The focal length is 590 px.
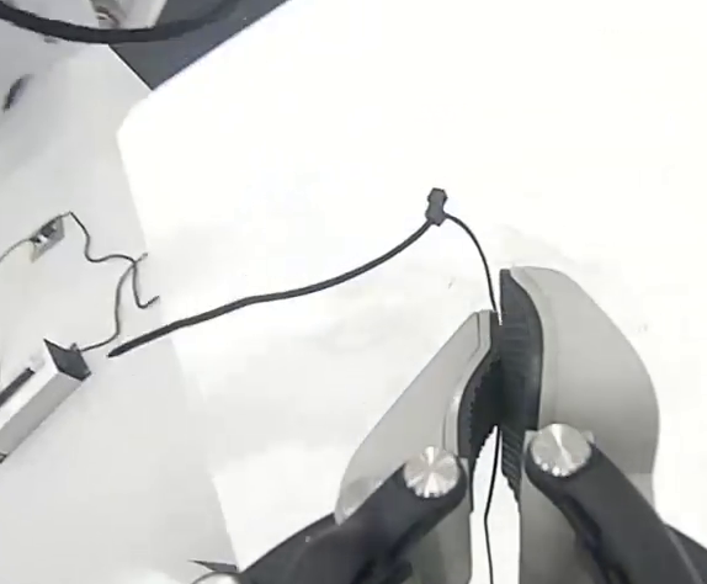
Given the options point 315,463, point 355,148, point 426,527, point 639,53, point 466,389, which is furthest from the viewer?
point 355,148

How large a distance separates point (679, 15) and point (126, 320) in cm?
144.3

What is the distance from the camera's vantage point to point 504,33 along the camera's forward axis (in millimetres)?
486

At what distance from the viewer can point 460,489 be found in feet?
0.256

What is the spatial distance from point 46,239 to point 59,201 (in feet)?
0.508

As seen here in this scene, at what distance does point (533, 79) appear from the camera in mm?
443

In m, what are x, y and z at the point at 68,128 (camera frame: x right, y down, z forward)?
(-1.001, -0.587, 2.273)

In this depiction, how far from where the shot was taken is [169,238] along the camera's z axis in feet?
1.769

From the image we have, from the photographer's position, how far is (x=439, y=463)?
81mm

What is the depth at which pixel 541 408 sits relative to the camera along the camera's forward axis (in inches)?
3.82

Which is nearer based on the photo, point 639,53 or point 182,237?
point 639,53

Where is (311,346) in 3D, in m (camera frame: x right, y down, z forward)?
(-0.027, 0.036, 0.414)

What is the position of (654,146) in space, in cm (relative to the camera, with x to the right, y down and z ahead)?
(20.1, -10.0, 36.6)

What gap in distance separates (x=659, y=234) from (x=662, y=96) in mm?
116

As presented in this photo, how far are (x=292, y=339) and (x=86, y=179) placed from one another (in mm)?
1832

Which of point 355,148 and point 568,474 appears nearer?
point 568,474

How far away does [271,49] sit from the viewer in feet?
2.063

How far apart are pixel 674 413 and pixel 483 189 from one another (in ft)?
0.666

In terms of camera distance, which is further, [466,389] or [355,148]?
[355,148]

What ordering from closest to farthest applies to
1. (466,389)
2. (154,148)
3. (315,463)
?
(466,389), (315,463), (154,148)

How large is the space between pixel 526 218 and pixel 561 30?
0.610ft

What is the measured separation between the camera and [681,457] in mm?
272

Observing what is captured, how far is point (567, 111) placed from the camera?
41.3 centimetres
